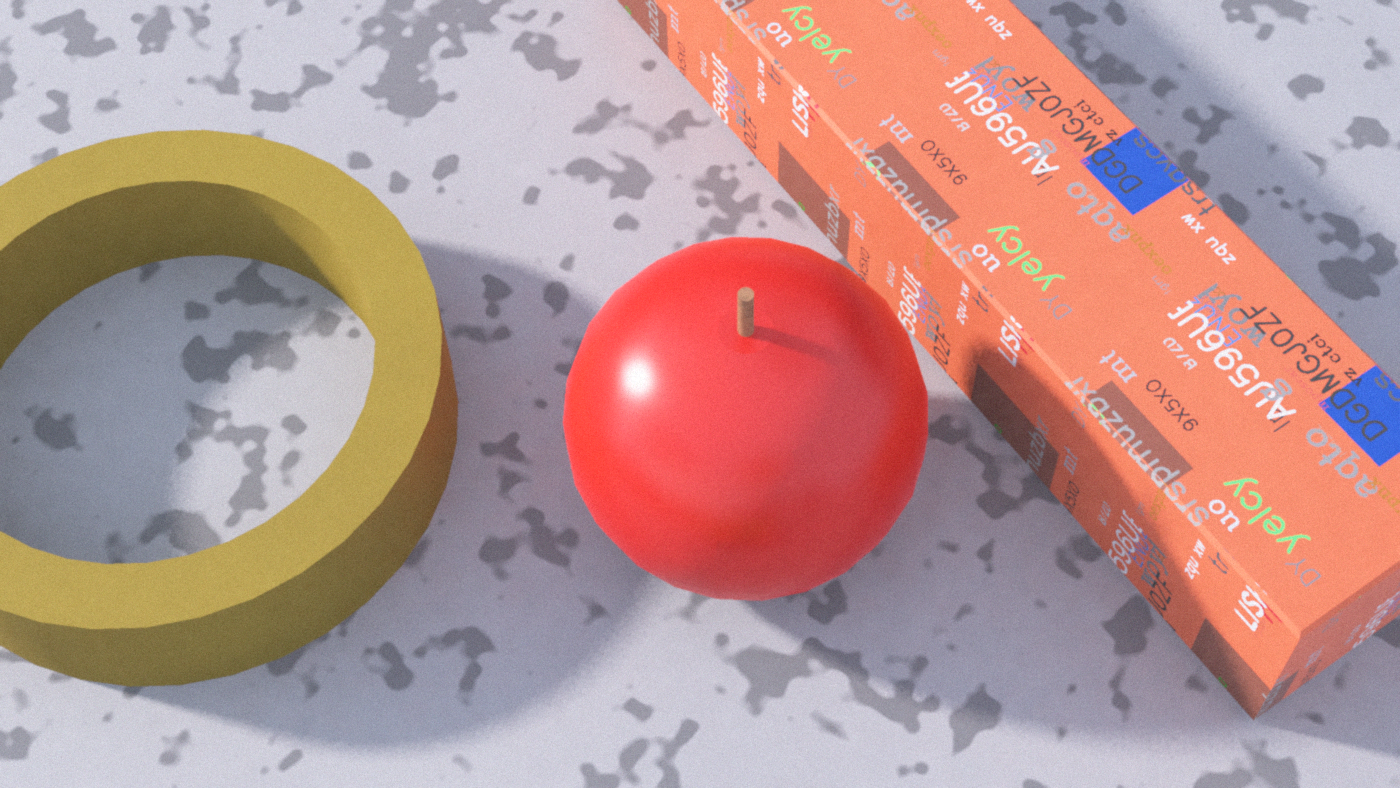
**Give me the depth of the point at (414, 310).**
Maybe 36.3 cm.

**Can you tell if the point at (1239, 45) is closer to the camera than the point at (1031, 325)?**
No.

**I'd like the distance from the camera to the point at (671, 599).**
It's about 36.2 cm away.

**How far away from the viewer does the point at (1270, 620) sit?**
32.4 cm, roughly.

**Could you estimate how far the point at (134, 262) is from the camera?**
Depth: 39.7 cm.

**How far is the point at (1157, 173) from me, looking through this camera?**
Looks like 36.2 cm.

**How far off is the point at (414, 310) from the point at (1031, 325)?**
10.5 cm or so.

